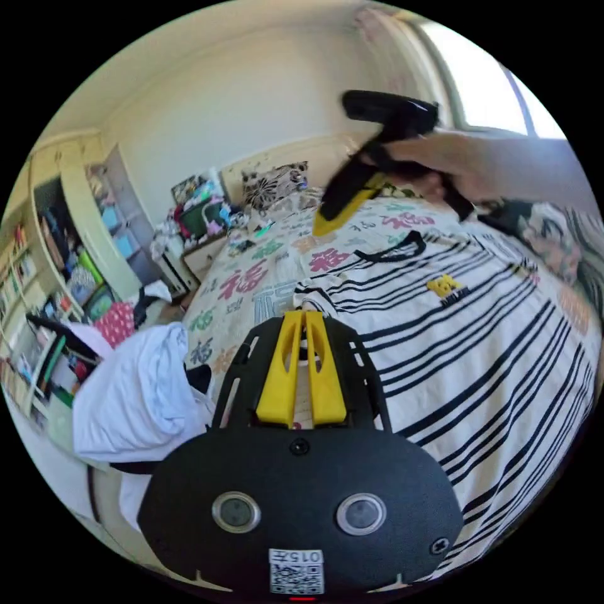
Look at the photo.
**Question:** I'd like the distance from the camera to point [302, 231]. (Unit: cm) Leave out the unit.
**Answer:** 80.4

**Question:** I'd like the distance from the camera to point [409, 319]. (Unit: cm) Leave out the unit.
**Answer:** 27.3

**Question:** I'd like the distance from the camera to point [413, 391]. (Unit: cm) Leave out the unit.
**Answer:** 19.3

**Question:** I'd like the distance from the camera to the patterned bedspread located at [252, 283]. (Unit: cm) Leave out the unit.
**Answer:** 55.6

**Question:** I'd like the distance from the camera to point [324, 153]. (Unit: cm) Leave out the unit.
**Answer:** 137.4

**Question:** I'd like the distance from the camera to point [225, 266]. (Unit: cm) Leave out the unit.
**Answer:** 78.8

